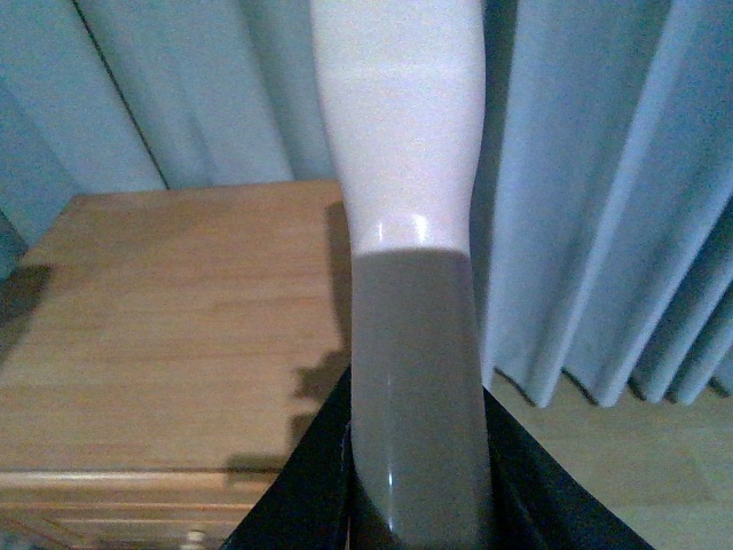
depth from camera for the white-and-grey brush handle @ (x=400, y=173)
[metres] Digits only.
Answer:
0.088
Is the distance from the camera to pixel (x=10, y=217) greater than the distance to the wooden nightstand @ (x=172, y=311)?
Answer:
yep
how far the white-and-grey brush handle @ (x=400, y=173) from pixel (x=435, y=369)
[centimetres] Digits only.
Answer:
3.8
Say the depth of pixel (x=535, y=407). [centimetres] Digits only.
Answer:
92.3
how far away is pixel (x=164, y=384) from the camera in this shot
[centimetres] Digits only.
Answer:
41.3
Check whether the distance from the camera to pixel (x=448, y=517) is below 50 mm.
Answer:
nope
